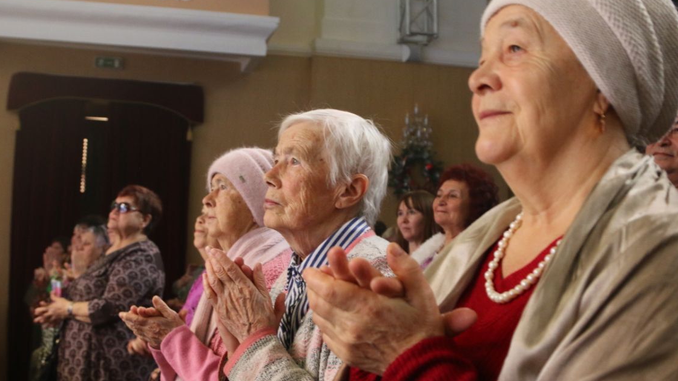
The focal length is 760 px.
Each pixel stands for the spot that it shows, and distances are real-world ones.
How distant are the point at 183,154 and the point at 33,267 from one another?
1953mm

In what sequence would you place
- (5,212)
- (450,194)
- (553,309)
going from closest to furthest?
(553,309) → (450,194) → (5,212)

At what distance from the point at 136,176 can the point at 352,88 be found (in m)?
2.66

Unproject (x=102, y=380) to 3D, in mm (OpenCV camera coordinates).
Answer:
(-1316, 1052, 4239)

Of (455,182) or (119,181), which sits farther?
(119,181)

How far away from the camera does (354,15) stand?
8949mm

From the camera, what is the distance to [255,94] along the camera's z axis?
875 centimetres

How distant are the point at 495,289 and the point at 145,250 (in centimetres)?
342

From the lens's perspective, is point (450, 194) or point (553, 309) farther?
point (450, 194)

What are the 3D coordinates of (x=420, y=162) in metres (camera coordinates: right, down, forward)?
(0.93, -0.32, 8.72)

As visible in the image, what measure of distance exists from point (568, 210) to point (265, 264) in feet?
4.77

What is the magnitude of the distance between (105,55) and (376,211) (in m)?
7.04

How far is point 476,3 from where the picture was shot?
30.4ft

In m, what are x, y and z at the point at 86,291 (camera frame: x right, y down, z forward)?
(-1.43, 0.57, 4.32)

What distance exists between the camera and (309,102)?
8.84m

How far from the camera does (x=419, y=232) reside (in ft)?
14.9

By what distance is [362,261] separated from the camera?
44.6 inches

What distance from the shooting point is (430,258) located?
3950 mm

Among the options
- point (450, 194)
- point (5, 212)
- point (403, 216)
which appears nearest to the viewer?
point (450, 194)

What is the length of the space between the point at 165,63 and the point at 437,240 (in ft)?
17.6

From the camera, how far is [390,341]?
111 centimetres

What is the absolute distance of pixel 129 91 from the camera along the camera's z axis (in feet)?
27.4
